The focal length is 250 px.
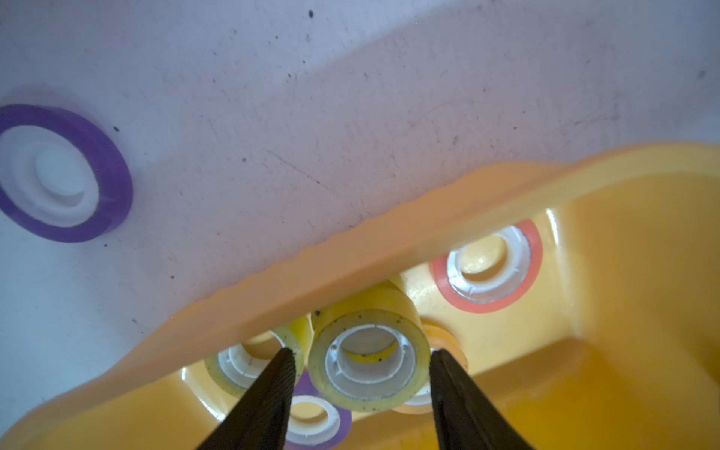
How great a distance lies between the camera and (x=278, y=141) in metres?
0.109

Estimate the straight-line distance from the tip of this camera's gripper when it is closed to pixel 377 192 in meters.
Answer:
0.068

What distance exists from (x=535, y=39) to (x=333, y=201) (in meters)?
0.103

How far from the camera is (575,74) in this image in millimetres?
104

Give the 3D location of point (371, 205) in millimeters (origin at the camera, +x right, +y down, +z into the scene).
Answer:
(5, -7, 119)

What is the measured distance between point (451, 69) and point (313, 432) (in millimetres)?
201

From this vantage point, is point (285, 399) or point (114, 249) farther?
point (114, 249)

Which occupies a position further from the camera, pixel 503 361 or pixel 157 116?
pixel 503 361

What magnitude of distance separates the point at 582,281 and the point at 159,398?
232 millimetres

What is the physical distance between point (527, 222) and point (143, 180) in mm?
175

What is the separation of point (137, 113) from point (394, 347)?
0.470 feet

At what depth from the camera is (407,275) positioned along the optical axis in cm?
13.0

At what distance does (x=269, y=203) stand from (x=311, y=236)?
2.4 cm

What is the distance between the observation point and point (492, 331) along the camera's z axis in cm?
14.3

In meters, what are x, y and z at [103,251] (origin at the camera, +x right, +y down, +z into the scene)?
(-0.125, 0.013, 0.122)

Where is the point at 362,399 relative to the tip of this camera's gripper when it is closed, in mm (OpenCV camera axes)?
(1, 20, 12)

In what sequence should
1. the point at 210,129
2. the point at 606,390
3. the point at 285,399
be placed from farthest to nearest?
the point at 606,390, the point at 210,129, the point at 285,399

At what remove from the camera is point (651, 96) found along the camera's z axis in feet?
0.353

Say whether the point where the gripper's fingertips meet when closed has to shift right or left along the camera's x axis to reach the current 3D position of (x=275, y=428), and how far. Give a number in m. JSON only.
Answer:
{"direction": "left", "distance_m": 0.026}

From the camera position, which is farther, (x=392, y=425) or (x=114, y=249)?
(x=392, y=425)

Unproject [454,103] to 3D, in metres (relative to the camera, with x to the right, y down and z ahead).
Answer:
(0.040, -0.047, 0.106)

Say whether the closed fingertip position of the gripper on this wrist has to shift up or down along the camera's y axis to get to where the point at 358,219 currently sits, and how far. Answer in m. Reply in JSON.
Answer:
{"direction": "up", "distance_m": 0.052}

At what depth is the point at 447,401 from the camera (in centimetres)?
7.8

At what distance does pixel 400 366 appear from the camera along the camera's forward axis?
0.354ft

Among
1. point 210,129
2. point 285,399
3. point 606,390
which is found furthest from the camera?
point 606,390

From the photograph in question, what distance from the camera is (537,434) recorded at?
0.456 ft

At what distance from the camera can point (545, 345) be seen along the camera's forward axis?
14.8 cm
